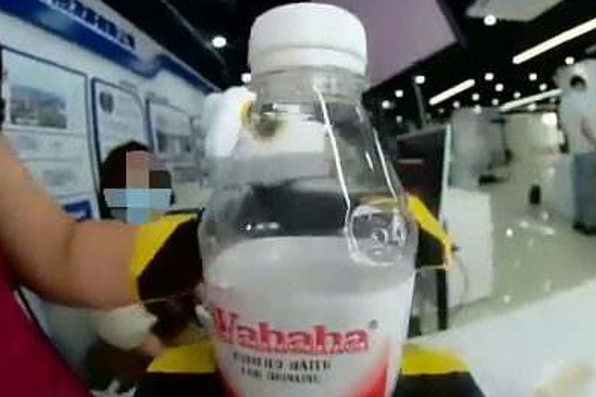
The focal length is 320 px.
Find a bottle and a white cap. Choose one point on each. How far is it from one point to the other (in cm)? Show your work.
Bottle: pixel (307, 236), depth ≈ 6.1 cm
White cap: pixel (297, 35), depth ≈ 6.8 cm
Difference across the image ≈ 4.5 cm
Depth difference = 6.8 - 6.1 = 0.7 cm
Total distance = sqrt(difference across the image^2 + depth difference^2) = sqrt(4.5^2 + 0.7^2) = 4.6 cm
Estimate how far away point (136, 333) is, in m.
0.621
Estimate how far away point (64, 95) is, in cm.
132.5
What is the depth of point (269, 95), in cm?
7.3
